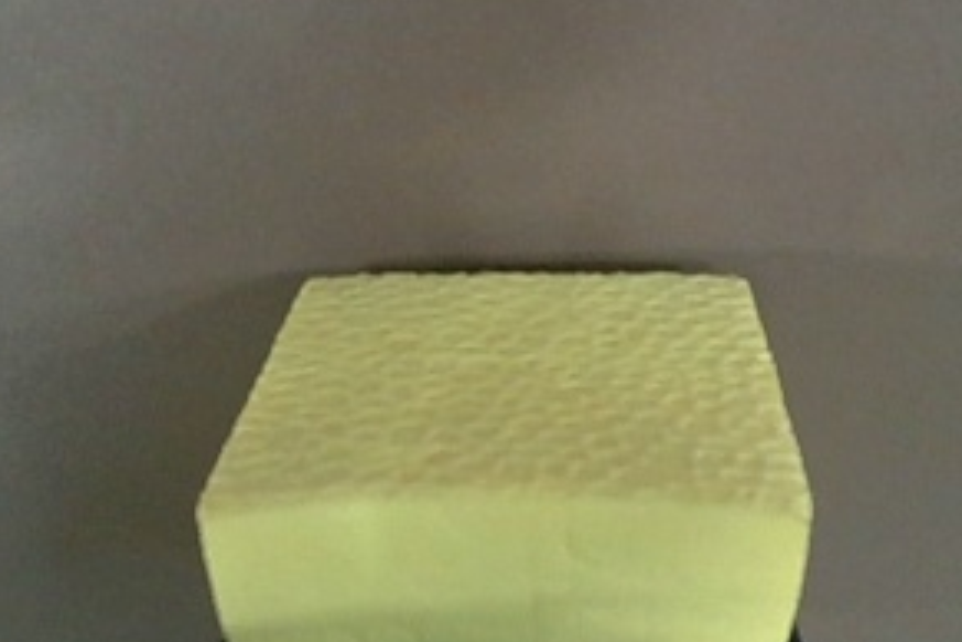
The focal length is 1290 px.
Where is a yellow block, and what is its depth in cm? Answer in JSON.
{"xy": [507, 517], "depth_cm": 11.8}
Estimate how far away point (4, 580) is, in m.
0.20
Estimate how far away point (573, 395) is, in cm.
13.6
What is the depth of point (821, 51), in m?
0.17
